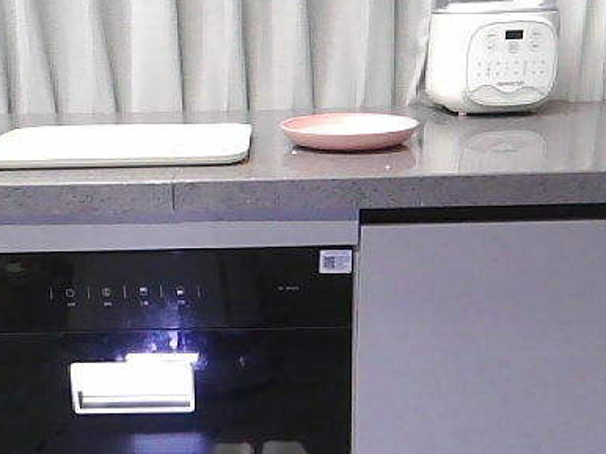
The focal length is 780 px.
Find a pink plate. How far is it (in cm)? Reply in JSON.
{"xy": [376, 135], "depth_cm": 103.3}
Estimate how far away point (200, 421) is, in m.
1.06
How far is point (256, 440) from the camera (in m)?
1.07
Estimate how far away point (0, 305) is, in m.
1.00
